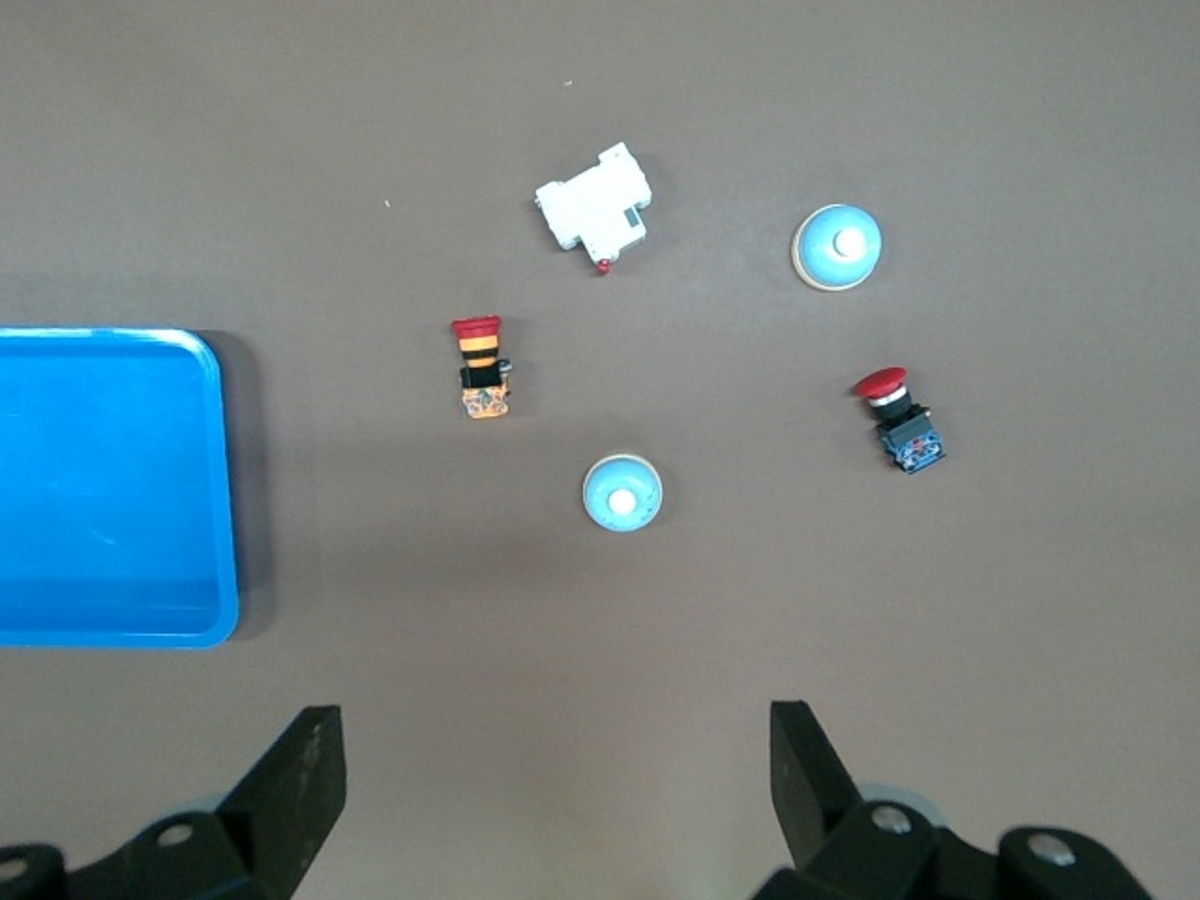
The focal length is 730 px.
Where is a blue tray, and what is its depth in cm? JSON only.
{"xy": [115, 501], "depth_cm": 60.7}
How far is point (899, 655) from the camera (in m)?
0.609
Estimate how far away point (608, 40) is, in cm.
54.1
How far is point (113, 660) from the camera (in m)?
0.633
